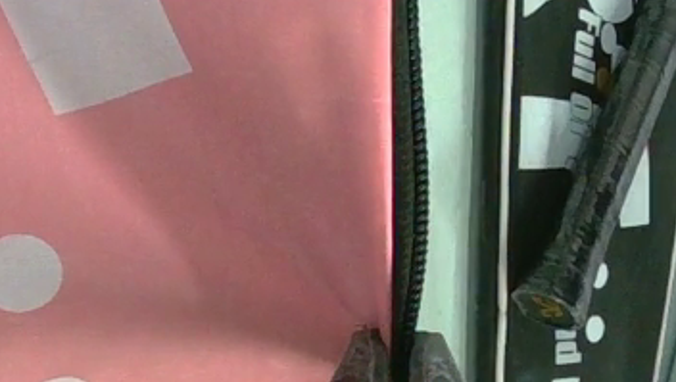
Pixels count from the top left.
farther one between the spot at (81, 215) and the spot at (571, 152): the spot at (571, 152)
estimated depth of the spot at (586, 296): 31.0 cm
lens-to-spot at (37, 110) distance: 18.4 cm
closest between the spot at (482, 37) and the spot at (141, 331): the spot at (141, 331)
the spot at (484, 377) depth (from camera): 32.9 cm
Euclidean the spot at (141, 331)–the spot at (484, 377): 17.8 cm
point-to-point distance the spot at (586, 296)–the spot at (37, 110): 21.2 cm
